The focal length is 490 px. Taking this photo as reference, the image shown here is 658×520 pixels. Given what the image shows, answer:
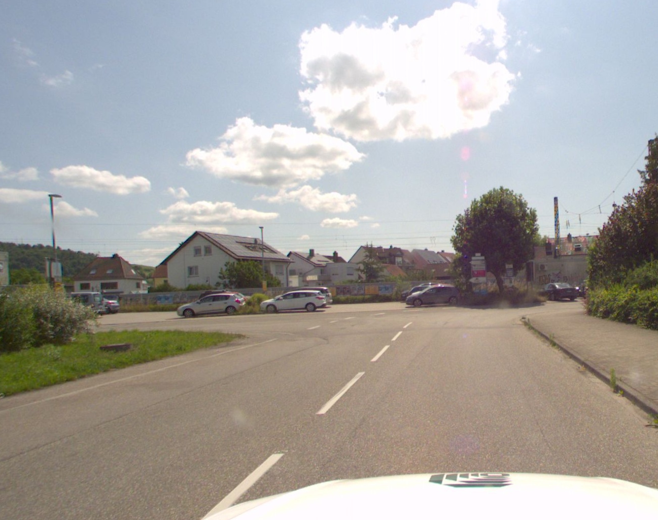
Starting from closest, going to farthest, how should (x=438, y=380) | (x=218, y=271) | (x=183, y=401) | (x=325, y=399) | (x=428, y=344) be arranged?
1. (x=325, y=399)
2. (x=438, y=380)
3. (x=183, y=401)
4. (x=428, y=344)
5. (x=218, y=271)

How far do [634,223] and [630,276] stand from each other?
293 centimetres

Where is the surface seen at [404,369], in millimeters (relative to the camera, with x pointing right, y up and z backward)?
(1427, -2009, -9024)

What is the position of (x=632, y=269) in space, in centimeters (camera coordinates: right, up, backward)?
(1082, -29, -1559)

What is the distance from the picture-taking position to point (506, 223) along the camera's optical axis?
3471 cm

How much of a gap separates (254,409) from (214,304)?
30.4 metres

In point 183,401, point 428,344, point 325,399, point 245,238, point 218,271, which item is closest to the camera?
point 325,399

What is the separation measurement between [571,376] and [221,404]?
214 inches

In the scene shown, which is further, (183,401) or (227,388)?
(227,388)

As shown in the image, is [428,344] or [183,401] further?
[428,344]

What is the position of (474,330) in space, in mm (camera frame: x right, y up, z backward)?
(5146, -2434, -16685)

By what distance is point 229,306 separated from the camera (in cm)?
3690

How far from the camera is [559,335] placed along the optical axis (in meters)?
12.2

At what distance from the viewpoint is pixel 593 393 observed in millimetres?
5909

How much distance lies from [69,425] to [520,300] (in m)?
32.5

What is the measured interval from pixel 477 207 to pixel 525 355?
28541mm

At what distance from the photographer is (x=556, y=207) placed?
5878 centimetres

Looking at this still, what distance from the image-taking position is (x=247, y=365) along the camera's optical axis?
12386 mm

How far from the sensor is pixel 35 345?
68.0ft

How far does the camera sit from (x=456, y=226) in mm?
38790

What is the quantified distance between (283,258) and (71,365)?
66.3 metres

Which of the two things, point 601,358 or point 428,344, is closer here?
point 601,358

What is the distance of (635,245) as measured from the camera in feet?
54.6
